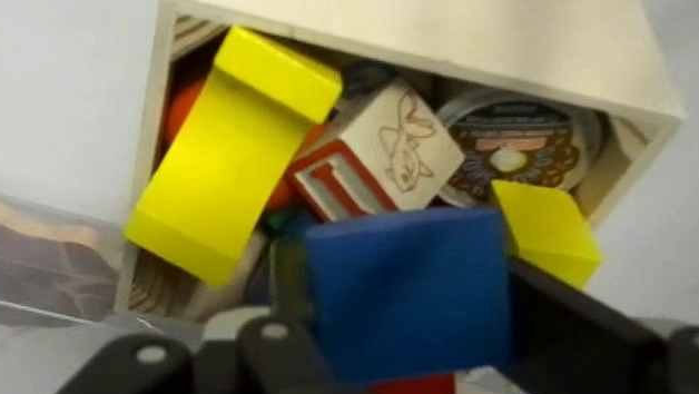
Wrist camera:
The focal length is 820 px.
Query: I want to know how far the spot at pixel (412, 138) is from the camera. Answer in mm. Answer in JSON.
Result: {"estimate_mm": 217}
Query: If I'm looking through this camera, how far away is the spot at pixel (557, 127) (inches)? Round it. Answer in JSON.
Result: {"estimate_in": 9}
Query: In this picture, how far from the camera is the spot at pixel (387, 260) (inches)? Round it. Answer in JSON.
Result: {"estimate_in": 6}
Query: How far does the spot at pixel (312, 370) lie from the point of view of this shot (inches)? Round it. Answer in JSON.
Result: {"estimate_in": 4}
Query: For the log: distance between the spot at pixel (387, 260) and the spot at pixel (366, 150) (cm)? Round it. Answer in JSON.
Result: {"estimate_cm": 5}
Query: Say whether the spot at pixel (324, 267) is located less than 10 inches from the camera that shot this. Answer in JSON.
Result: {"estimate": true}
